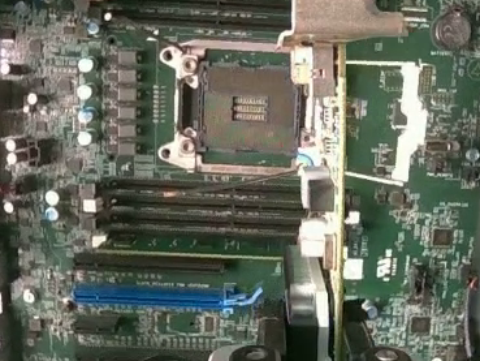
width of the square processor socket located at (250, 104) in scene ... 55 millimetres.
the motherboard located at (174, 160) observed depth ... 299 millimetres.
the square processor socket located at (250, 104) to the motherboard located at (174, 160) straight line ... 55 millimetres.
